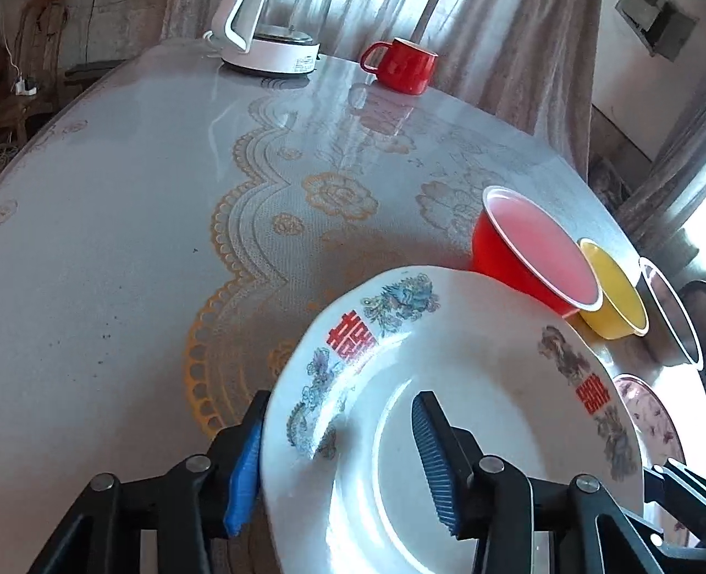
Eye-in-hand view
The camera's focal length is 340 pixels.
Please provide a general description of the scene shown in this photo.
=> A large white plate with red symbols and floral decorations is positioned at the gripper's jaws. Red, yellow and metallic bowls stand along the right side, while a red mug and a white appliance with a handle are farther back. Curtains hang in the background.
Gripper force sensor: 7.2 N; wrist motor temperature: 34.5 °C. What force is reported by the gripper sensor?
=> The gripper force sensor reports 7.2 N.
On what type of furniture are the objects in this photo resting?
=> A table with a patterned covering.
For the log: distance between the point seen at 73,233 and the spot at 542,131 (cm)? Reply in plain English.
=> Straight-line distance, the point seen at 73,233 to the spot at 542,131: 191.8 centimeters.
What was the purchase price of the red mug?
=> The photo cannot show that.
